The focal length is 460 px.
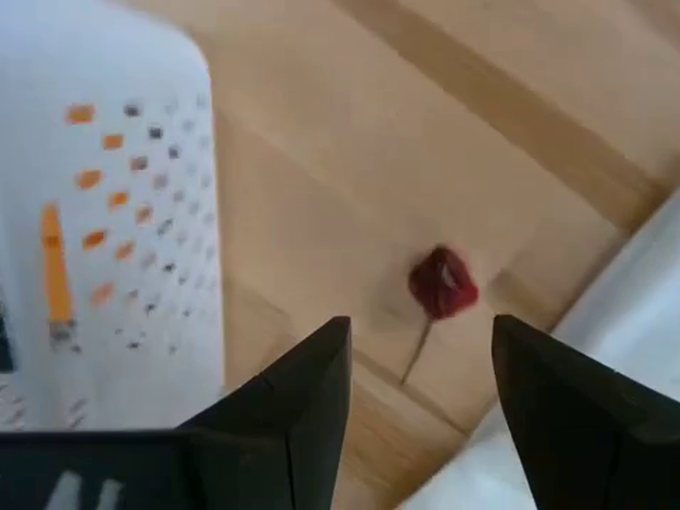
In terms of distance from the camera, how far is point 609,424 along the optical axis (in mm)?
57

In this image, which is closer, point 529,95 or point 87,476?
point 87,476

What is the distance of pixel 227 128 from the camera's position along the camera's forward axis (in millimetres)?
144

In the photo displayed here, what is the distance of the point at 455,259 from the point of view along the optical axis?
0.129 m

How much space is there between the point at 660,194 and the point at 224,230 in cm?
13.4

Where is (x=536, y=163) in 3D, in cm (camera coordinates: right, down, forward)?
(5.7, -2.7, 12.8)

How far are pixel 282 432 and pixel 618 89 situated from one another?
12.1 cm

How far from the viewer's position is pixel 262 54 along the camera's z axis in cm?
13.4

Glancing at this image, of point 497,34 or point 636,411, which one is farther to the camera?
point 497,34

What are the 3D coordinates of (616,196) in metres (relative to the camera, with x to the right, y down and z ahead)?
(0.081, -0.017, 0.126)

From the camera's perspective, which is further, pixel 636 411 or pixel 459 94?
pixel 459 94

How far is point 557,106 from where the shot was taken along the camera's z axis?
12.2 centimetres

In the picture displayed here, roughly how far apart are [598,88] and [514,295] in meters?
0.065

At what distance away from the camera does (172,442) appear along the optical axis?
36 millimetres

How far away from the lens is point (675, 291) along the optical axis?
119 millimetres

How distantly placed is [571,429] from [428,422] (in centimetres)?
10.6

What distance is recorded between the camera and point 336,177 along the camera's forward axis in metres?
0.142
